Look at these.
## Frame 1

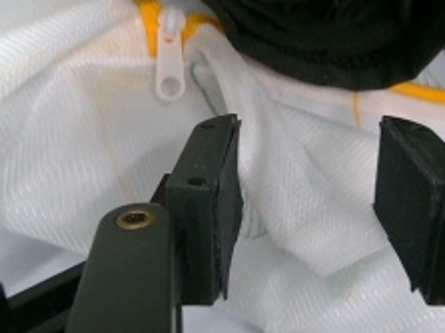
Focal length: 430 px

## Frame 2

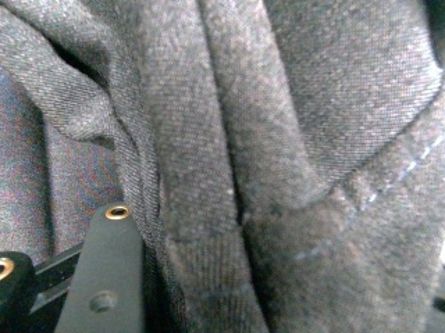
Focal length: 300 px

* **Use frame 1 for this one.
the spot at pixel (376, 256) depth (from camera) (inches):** 4.4
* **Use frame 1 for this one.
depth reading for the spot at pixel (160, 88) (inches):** 4.9
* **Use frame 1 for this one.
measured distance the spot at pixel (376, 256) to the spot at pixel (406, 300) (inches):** 0.6
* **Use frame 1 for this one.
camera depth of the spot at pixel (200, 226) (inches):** 2.8
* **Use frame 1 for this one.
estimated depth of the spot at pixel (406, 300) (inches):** 4.3
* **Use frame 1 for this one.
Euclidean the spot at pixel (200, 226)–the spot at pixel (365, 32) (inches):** 3.4
